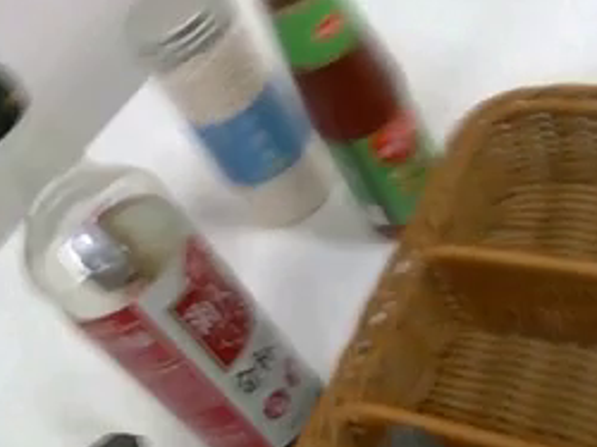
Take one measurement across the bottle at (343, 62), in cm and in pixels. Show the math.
Physical span ≈ 4.2 cm
Edges: (298, 90), (376, 44)
Span in the image = √((376 - 298)² + (90 - 44)²) = 91 px
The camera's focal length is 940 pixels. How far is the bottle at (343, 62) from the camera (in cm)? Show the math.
Distance = focal length · physical span / span in the image = 940 · 4.2 / 91 = 43.4 cm
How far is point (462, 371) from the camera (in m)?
0.450
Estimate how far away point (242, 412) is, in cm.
42.4
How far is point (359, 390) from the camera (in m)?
0.405
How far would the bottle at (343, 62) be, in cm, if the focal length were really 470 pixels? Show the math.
Distance = focal length · physical span / span in the image = 470 · 4.2 / 91 = 21.7 cm
